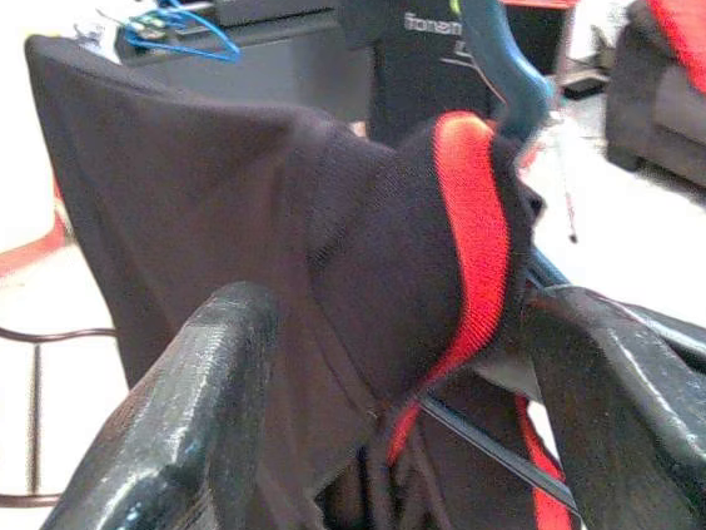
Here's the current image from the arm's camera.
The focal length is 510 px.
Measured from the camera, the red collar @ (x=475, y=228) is 0.090 m away.
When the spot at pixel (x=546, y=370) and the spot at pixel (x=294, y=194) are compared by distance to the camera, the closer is the spot at pixel (x=546, y=370).
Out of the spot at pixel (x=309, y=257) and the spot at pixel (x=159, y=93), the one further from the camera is the spot at pixel (x=159, y=93).
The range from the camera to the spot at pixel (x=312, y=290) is 0.115 m.
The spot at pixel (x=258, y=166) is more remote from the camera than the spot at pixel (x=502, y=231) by 0.031 m.
